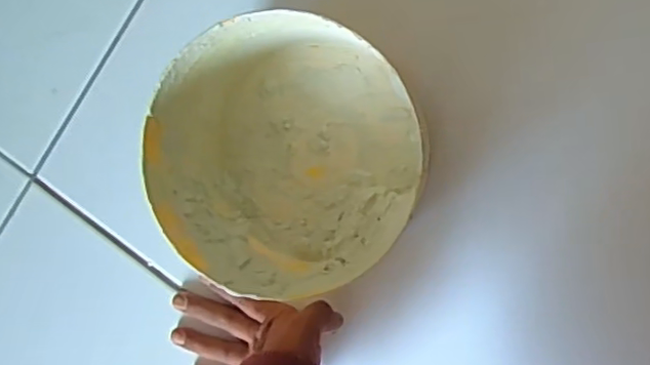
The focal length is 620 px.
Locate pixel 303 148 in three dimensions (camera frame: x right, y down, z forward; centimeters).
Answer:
(-1.5, -2.6, 46.7)

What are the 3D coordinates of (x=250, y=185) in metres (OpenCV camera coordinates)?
(-0.055, 0.001, 0.483)

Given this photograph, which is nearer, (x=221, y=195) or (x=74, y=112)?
(x=221, y=195)

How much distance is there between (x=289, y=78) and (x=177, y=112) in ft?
0.283

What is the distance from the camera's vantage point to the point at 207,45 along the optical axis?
390mm

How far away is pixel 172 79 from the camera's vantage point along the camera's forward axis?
395 millimetres

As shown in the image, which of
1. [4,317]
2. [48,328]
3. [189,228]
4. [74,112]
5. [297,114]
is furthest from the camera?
[48,328]

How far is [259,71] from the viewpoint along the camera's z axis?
45.5cm

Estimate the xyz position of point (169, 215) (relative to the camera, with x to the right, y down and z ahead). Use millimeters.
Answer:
(-96, 20, 407)

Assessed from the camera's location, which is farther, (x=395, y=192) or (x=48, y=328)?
(x=48, y=328)

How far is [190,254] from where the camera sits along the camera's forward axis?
1.339 feet

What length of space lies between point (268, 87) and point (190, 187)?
92 millimetres

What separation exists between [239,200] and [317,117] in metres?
0.086

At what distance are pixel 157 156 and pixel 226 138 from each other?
7.5 centimetres

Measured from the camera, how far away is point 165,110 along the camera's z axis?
0.408 m

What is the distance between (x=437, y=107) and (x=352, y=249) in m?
0.122

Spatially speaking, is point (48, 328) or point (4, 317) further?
point (48, 328)

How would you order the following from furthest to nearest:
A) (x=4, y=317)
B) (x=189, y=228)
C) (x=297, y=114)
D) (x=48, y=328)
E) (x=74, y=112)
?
(x=48, y=328) → (x=4, y=317) → (x=74, y=112) → (x=297, y=114) → (x=189, y=228)

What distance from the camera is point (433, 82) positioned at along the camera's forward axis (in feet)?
1.464

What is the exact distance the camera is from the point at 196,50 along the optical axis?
0.389 meters

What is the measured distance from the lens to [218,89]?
445 millimetres

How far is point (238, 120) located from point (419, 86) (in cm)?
13.8

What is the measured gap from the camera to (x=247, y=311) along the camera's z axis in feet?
1.548
